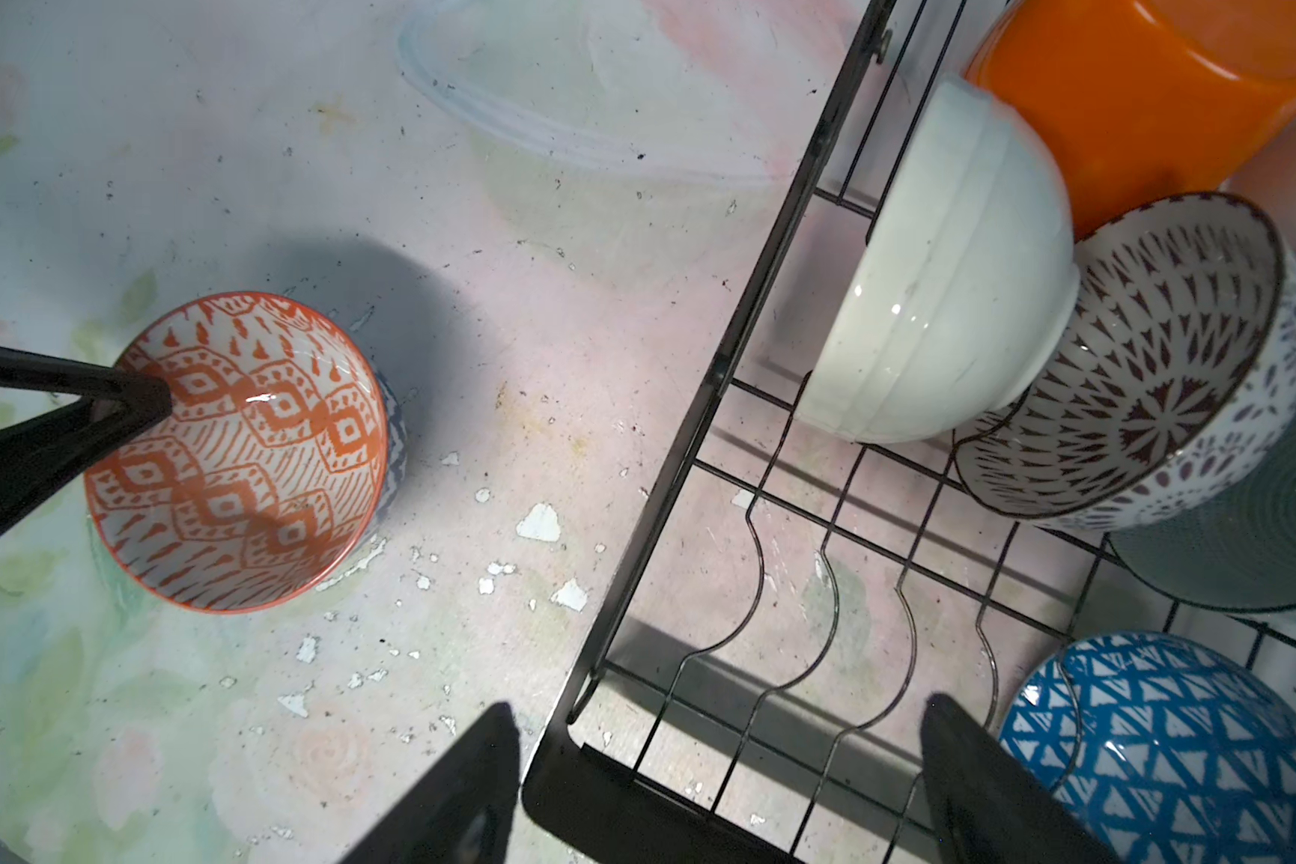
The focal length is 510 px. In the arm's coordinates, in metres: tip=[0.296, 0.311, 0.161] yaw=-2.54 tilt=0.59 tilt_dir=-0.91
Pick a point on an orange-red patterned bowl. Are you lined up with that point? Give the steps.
Orange-red patterned bowl: at (233, 503)
Going straight down, the gripper lands at: (723, 584)
Offset right in the picture ≈ -0.218 m
Offset up in the picture ≈ 0.034 m
Picture right, in the arm's axes = (cos(yaw), sin(yaw)) = (cos(-2.54), sin(-2.54)) = (-0.824, -0.566)
Picture up, in the arm's axes = (-sin(yaw), cos(yaw)) = (0.566, -0.824)
Move = offset right × picture right + offset up × picture up = -0.218 × (-0.824, -0.566) + 0.034 × (0.566, -0.824) = (0.199, 0.095) m
Target = tip + move = (0.296, 0.311) + (0.199, 0.095) = (0.495, 0.406) m
Length of the move = √(0.199² + 0.095²) = 0.221 m
Lined up (within 0.02 m)? 0.221 ≥ 0.02, so no
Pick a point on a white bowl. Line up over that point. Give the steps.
White bowl: at (957, 307)
Going straight down, the gripper lands at: (723, 584)
Offset right in the picture ≈ 0.066 m
Offset up in the picture ≈ 0.088 m
Picture right, in the arm's axes = (cos(yaw), sin(yaw)) = (cos(-2.54), sin(-2.54)) = (-0.824, -0.566)
Picture up, in the arm's axes = (-sin(yaw), cos(yaw)) = (0.566, -0.824)
Move = offset right × picture right + offset up × picture up = 0.066 × (-0.824, -0.566) + 0.088 × (0.566, -0.824) = (-0.005, -0.110) m
Target = tip + move = (0.296, 0.311) + (-0.005, -0.110) = (0.291, 0.201) m
Length of the move = √((-0.005)² + (-0.110)²) = 0.110 m
Lined up before moving (within 0.02 m)? 0.110 ≥ 0.02, so no
